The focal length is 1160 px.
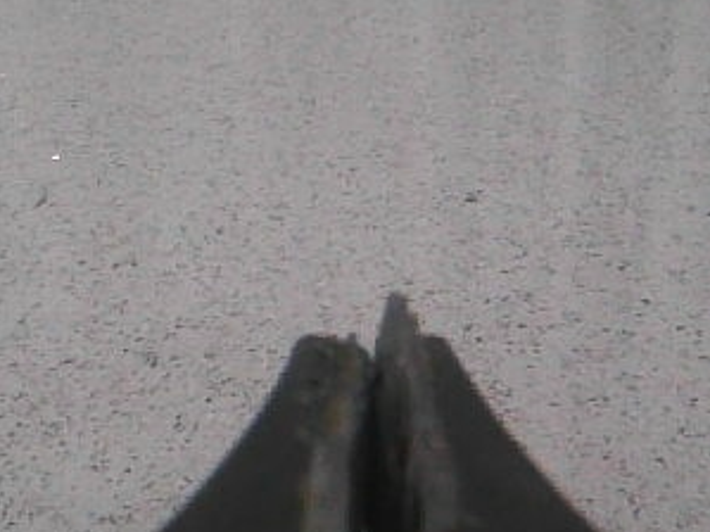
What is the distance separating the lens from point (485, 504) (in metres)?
0.087

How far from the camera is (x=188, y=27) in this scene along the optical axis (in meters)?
0.658

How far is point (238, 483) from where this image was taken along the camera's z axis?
0.299ft

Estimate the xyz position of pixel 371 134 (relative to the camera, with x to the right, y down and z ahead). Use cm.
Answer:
(0.8, -6.1, 54.0)

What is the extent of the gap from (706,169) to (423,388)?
16.86 inches

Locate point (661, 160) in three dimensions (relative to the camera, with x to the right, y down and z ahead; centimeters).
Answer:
(13.6, -4.7, 51.2)

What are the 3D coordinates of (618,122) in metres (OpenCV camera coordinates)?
(0.125, -0.068, 0.544)

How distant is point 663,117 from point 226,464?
0.487 metres

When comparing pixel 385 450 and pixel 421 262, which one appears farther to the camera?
pixel 421 262

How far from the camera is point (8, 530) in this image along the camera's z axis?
34.2 cm

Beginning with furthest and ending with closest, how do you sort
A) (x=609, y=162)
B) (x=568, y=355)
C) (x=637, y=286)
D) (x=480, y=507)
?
(x=609, y=162) > (x=637, y=286) > (x=568, y=355) > (x=480, y=507)

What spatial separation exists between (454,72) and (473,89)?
0.073 ft

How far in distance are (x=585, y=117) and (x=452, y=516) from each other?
0.484 m

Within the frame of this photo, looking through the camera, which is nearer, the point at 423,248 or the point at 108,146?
the point at 423,248

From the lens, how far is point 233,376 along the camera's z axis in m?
0.395

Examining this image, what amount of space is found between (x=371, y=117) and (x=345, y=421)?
46.0 centimetres

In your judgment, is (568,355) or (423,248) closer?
(568,355)

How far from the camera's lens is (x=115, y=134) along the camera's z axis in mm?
546

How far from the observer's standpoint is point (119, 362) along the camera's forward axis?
403 millimetres

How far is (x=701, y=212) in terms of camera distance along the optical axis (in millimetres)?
475

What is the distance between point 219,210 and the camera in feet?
1.594

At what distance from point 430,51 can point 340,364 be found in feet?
1.726

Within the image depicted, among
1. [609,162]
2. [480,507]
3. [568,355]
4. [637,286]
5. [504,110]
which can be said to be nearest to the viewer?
[480,507]
